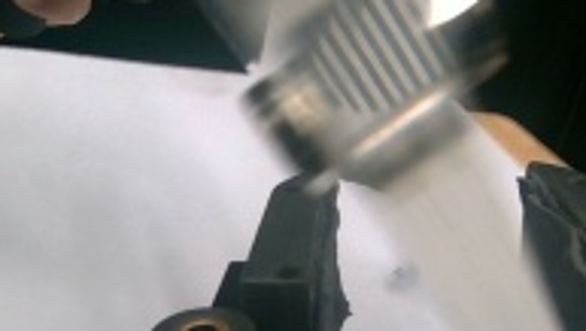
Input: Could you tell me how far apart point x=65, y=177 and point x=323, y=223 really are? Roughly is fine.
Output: About 36 centimeters
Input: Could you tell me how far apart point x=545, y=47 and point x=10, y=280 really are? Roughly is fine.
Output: About 137 centimeters
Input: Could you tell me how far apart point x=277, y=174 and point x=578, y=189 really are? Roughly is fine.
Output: About 40 centimeters
